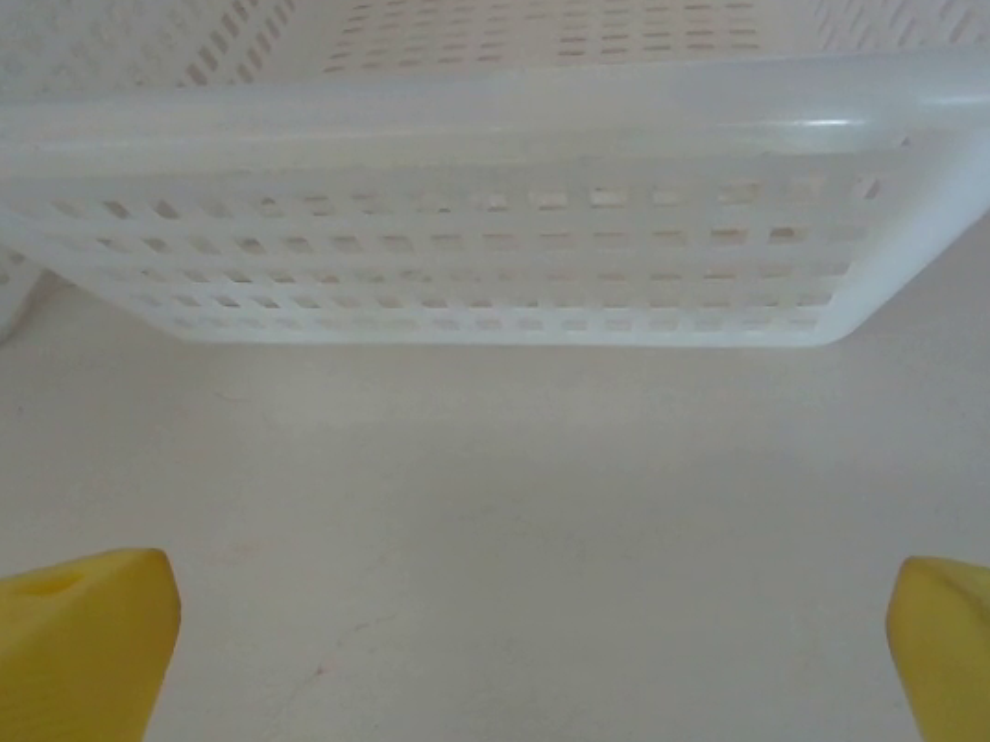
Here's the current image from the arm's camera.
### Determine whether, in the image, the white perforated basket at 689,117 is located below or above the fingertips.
Above.

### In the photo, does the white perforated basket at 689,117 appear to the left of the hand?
no

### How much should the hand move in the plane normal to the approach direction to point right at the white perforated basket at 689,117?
Right: 18 millimeters; up: 56 millimeters.

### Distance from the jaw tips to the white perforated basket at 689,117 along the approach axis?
Approximately 20 millimeters.

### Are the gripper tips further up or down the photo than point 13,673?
Up.

